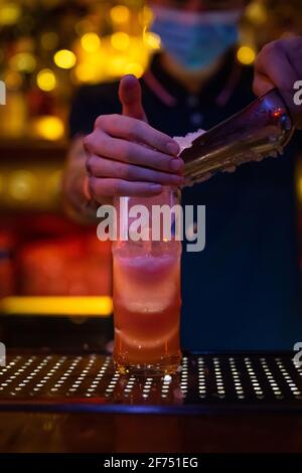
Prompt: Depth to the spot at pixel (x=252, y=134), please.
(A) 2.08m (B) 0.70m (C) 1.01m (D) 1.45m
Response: C

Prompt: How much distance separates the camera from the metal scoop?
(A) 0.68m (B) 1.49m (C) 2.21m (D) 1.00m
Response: D

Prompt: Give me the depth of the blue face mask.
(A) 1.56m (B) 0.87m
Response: A

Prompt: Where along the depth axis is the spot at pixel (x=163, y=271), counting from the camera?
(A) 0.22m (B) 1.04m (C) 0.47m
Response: B

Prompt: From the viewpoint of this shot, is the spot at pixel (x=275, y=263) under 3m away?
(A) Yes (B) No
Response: A

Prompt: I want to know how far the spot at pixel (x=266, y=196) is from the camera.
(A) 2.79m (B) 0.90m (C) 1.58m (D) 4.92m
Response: C

